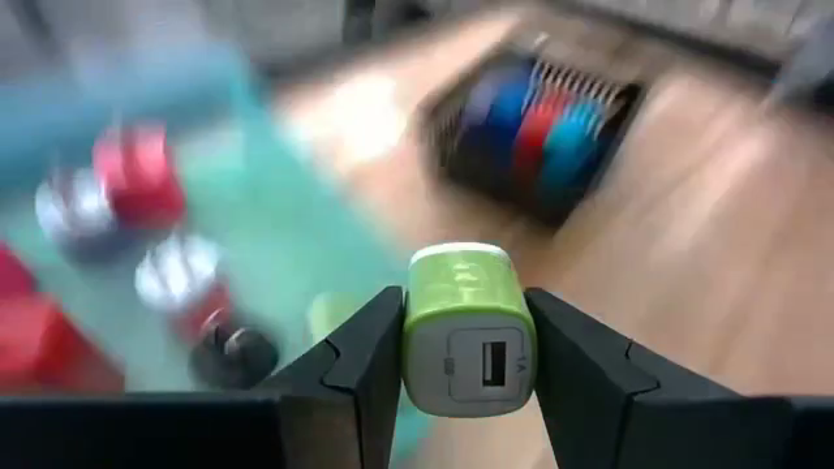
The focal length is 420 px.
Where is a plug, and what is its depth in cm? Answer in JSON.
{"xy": [467, 330], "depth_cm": 8.3}
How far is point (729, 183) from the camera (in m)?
0.336
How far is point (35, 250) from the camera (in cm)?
25.4
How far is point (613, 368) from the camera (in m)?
0.064
